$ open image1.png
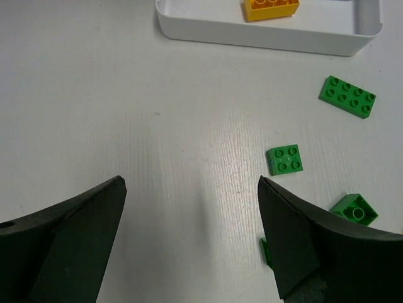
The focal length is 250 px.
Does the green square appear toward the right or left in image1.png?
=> Right
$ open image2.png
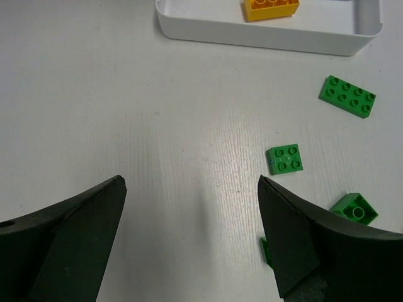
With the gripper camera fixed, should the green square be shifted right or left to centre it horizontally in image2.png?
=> Left
